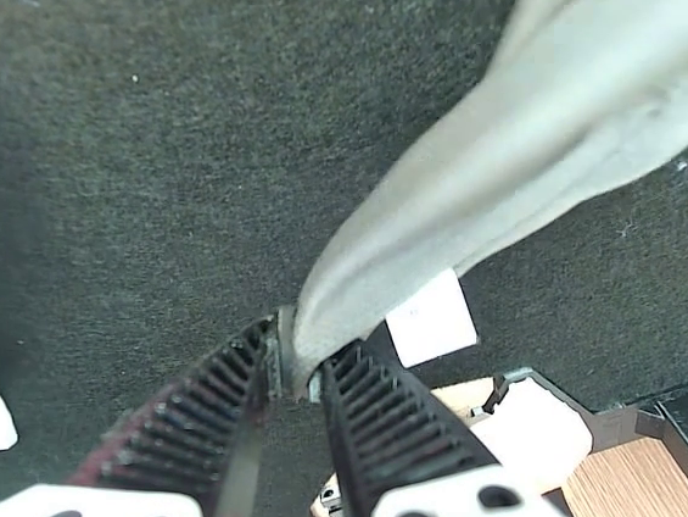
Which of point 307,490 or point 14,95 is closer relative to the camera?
point 14,95

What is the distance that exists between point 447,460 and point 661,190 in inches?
6.39

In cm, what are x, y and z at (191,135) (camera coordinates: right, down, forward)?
(-4.4, -3.5, 16.0)

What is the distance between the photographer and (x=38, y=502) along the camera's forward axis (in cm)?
7.4

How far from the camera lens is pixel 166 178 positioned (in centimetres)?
16.7

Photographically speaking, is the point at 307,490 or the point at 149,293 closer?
the point at 149,293

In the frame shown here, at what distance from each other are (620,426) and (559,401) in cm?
5.5

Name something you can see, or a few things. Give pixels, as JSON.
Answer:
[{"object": "shirt", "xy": [554, 126]}, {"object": "white label", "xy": [431, 320]}]

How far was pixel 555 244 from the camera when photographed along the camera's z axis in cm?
21.1

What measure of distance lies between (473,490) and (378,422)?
0.022 metres

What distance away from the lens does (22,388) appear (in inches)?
8.16

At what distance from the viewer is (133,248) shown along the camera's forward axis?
179mm

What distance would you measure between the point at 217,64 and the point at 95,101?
0.035m

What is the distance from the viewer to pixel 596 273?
0.733 ft

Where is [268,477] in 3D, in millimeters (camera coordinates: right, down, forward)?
(-35, 100, 257)

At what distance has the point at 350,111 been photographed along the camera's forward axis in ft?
0.532

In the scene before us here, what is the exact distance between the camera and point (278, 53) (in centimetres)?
14.9
